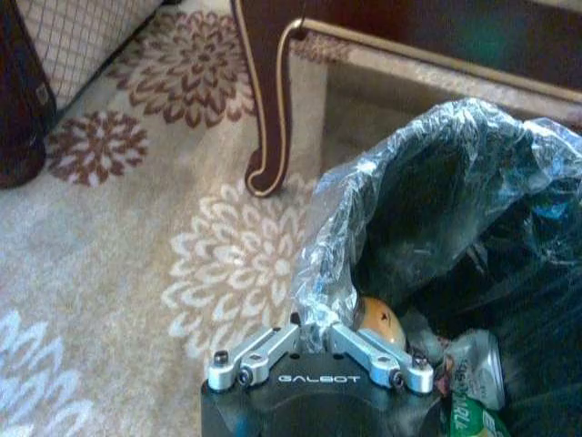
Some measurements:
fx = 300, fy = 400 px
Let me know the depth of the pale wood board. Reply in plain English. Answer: There isn't a pale wood board in this view.
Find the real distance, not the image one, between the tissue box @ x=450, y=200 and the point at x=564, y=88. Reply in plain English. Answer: No tissue box in view, so I can't say.
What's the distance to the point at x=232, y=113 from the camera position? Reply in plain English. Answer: Approximately 91.3 cm.
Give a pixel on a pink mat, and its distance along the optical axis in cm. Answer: I don't see the pink mat anywhere in the frame.
